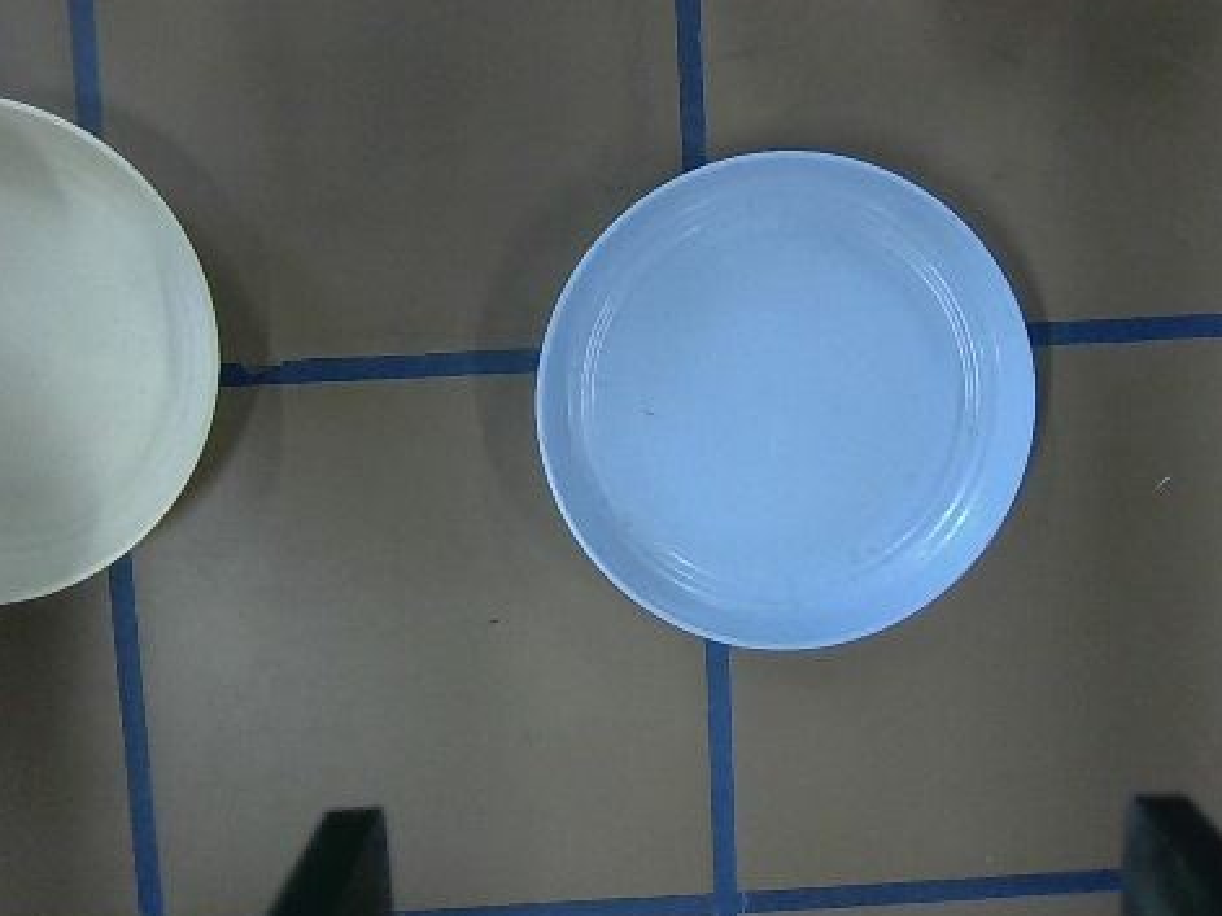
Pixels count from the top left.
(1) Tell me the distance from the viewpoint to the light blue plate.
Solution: Approximately 499 mm
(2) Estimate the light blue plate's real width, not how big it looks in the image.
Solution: Approximately 200 mm
